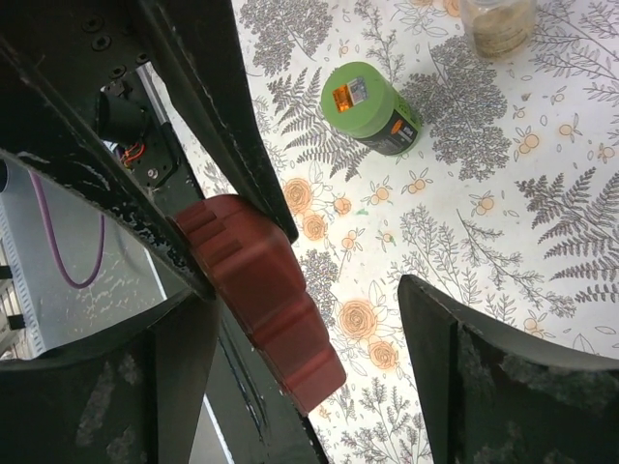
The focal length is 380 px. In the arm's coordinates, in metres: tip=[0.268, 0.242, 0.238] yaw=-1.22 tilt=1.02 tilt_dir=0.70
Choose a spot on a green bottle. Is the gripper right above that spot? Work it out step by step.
Green bottle: at (362, 105)
Where the gripper would land: (429, 269)
Offset right in the image ≈ -0.021 m
Offset up in the image ≈ 0.117 m
Image right, in the arm's axes = (cos(yaw), sin(yaw)) = (cos(-1.22), sin(-1.22)) = (0.344, -0.939)
Image up, in the arm's axes = (-sin(yaw), cos(yaw)) = (0.939, 0.344)
Move = offset right × image right + offset up × image up = -0.021 × (0.344, -0.939) + 0.117 × (0.939, 0.344) = (0.103, 0.060) m
New position = tip + move = (0.268, 0.242) + (0.103, 0.060) = (0.371, 0.302) m
Length of the move = √(0.103² + 0.060²) = 0.119 m
Lined up (within 0.02 m)? 0.119 ≥ 0.02, so no
